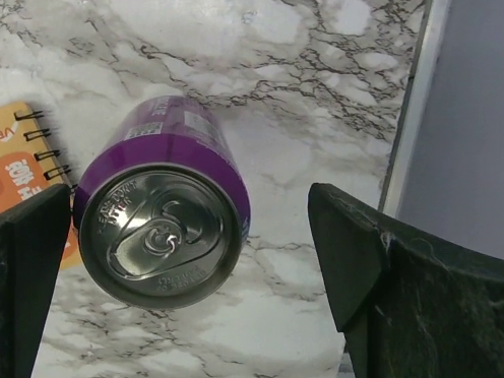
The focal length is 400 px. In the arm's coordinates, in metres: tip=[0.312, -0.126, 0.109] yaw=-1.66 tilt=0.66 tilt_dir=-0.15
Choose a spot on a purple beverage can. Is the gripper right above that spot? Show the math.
Purple beverage can: at (162, 200)
Spot straight below the gripper: (189, 190)
Offset right in the picture ≈ -0.009 m
Offset up in the picture ≈ 0.003 m
Picture right, in the arm's axes = (cos(yaw), sin(yaw)) = (cos(-1.66), sin(-1.66)) = (-0.089, -0.996)
Picture up, in the arm's axes = (-sin(yaw), cos(yaw)) = (0.996, -0.089)
Move = offset right * picture right + offset up * picture up = -0.009 * (-0.089, -0.996) + 0.003 * (0.996, -0.089) = (0.004, 0.009) m
New position = tip + move = (0.312, -0.126) + (0.004, 0.009) = (0.316, -0.117) m
Length of the move = sqrt(0.004^2 + 0.009^2) = 0.010 m
Lined up (within 0.02 m)? 0.010 < 0.02, so yes
